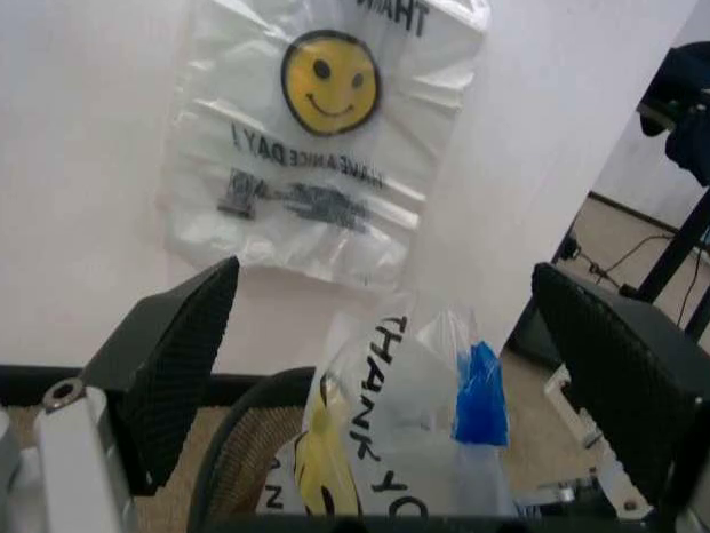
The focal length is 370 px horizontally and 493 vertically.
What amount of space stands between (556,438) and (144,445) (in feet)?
3.355

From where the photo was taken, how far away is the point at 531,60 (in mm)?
513

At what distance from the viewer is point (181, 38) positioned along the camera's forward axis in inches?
14.30

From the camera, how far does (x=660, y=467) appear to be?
0.077 m

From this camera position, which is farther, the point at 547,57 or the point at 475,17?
the point at 547,57

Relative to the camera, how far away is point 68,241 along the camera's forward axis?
41.4cm

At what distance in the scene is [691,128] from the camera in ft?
2.953

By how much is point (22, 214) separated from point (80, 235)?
0.052 m

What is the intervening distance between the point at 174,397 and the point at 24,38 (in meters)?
0.390

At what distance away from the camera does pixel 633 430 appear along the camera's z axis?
0.273 ft

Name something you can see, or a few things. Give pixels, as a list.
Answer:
- garbage bag (397, 434)

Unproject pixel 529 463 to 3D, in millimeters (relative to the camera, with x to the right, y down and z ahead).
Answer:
(380, 322, 805)

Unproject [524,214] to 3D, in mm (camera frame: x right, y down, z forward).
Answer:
(290, -67, 641)

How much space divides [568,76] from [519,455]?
1.920 feet

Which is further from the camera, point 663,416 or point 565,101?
point 565,101

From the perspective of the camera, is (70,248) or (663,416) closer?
(663,416)

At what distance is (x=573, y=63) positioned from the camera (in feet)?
1.769

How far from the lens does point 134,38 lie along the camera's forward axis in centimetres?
35.5
